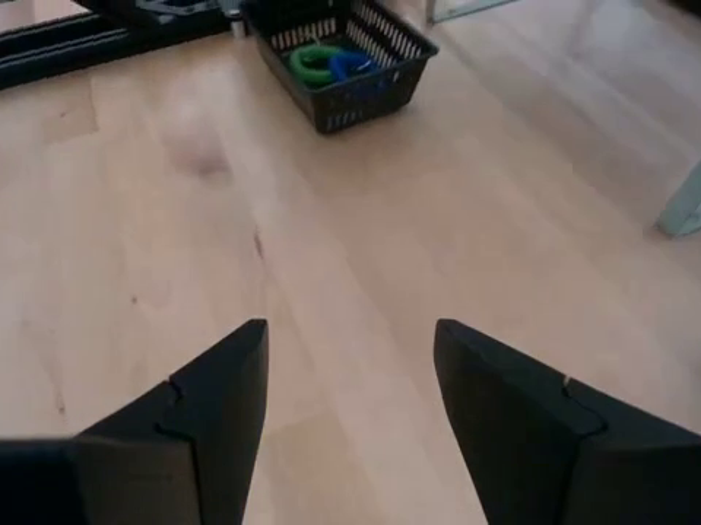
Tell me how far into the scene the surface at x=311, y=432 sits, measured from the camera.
Approx. 25.1 centimetres
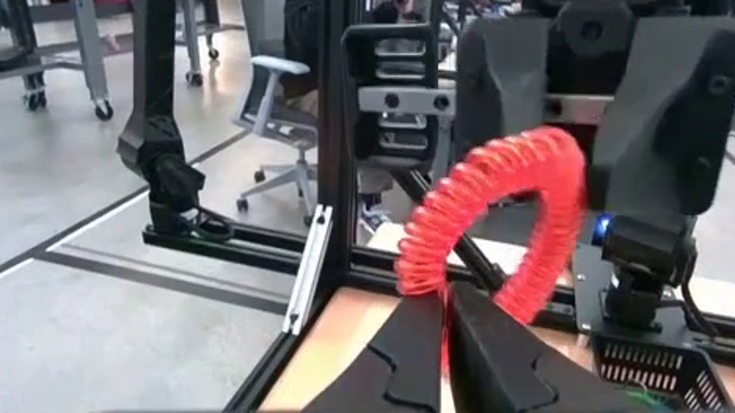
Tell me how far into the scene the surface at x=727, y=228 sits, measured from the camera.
Approx. 271.1 centimetres
